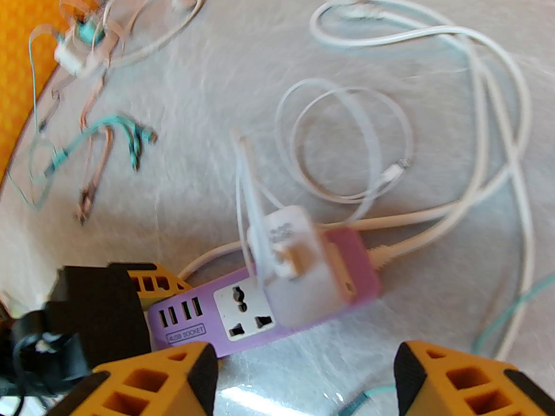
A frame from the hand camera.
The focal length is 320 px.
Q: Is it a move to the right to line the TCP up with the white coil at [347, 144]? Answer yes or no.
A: Yes
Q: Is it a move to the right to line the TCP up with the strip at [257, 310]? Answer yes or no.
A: No
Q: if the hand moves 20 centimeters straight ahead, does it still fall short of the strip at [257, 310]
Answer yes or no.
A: No
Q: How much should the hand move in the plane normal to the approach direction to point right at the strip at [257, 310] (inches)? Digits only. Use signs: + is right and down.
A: -1.0, 2.3
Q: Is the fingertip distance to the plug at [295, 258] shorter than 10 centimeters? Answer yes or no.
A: Yes
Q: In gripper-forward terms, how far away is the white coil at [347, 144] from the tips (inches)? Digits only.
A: 6.6
